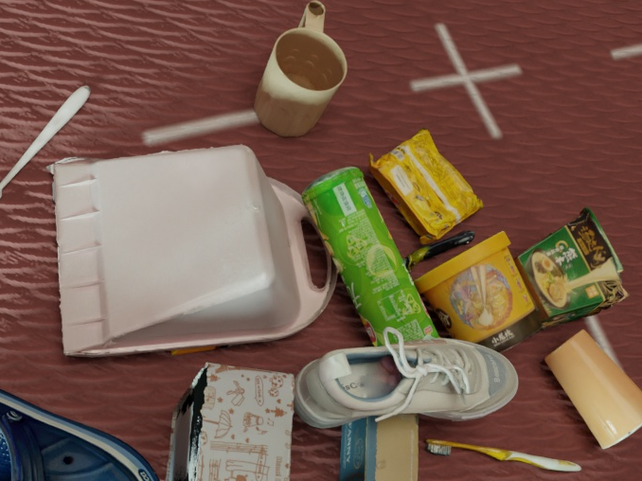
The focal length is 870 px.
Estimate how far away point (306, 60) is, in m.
0.957
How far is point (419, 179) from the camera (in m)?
1.016
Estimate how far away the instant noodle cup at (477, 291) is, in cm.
96.7
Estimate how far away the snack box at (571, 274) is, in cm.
102.1
